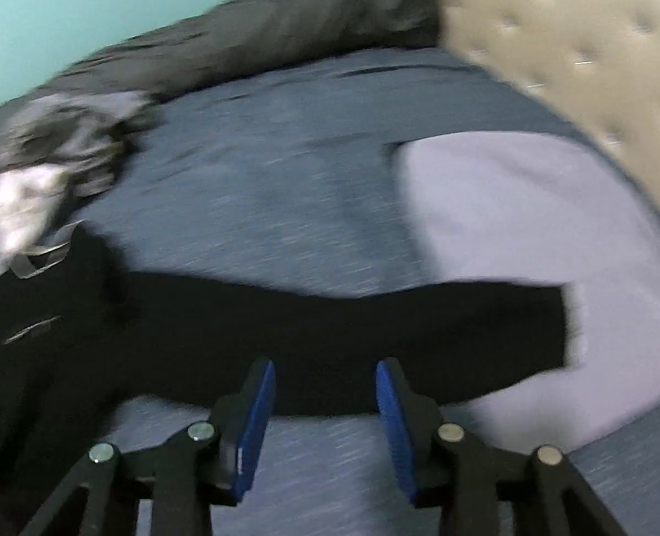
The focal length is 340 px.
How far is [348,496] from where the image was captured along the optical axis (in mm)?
205

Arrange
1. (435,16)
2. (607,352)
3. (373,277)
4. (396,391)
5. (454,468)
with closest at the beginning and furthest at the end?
(454,468) → (396,391) → (607,352) → (373,277) → (435,16)

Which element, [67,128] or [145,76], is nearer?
[67,128]

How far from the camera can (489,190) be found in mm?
314

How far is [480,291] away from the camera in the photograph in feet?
0.750

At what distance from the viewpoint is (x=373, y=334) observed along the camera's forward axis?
25.9 centimetres

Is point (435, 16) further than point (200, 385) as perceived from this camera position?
Yes

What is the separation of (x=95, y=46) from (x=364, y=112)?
1.000 metres

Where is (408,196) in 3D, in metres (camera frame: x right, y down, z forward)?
(0.087, -0.080, 0.362)

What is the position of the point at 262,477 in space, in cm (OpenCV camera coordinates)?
(-5.2, 16.1, 22.2)

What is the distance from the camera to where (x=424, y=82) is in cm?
59.8

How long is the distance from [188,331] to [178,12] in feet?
3.523

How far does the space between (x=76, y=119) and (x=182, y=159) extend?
0.275 m

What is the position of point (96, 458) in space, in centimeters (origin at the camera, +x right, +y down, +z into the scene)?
(-5.7, 4.6, 5.8)

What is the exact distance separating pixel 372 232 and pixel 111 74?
2.787 feet

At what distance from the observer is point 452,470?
64 millimetres

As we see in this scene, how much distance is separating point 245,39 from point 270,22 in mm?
76

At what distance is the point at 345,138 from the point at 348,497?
472mm

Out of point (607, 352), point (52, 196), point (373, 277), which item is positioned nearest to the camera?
point (607, 352)

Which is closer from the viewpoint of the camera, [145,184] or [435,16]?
[145,184]

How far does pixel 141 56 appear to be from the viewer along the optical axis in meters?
0.671

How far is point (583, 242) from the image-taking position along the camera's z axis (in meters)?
0.245

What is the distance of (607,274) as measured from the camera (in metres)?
0.217
